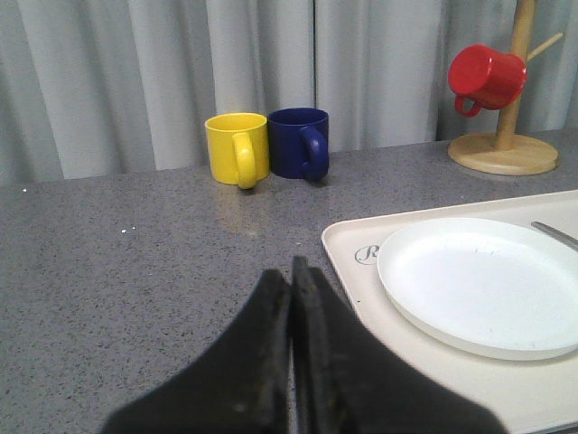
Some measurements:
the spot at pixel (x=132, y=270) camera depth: 45cm
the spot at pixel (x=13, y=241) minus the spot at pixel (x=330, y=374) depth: 45cm
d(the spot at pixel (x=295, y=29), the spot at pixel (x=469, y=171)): 32cm
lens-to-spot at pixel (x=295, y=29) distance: 64cm
